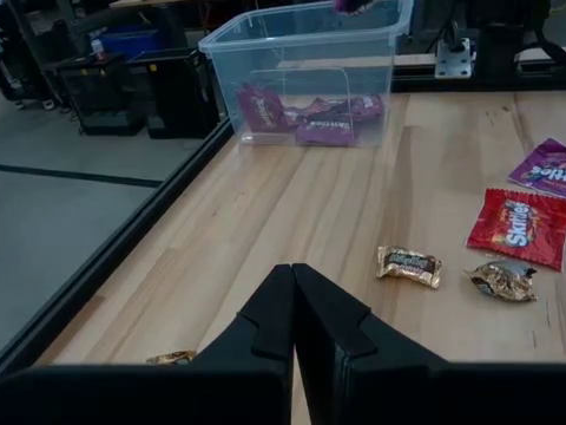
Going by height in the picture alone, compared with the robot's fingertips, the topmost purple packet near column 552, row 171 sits higher.
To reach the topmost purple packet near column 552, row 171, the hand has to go right.
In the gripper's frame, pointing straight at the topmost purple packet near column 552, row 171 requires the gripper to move down.
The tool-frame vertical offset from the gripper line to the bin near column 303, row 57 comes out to 7.8 centimetres up.
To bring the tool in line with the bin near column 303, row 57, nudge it right.
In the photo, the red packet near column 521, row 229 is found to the right of the gripper.
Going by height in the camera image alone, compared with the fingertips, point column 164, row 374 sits lower.
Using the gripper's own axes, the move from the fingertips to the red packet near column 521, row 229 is 22.3 centimetres right, 6.8 centimetres down and 20.9 centimetres forward.
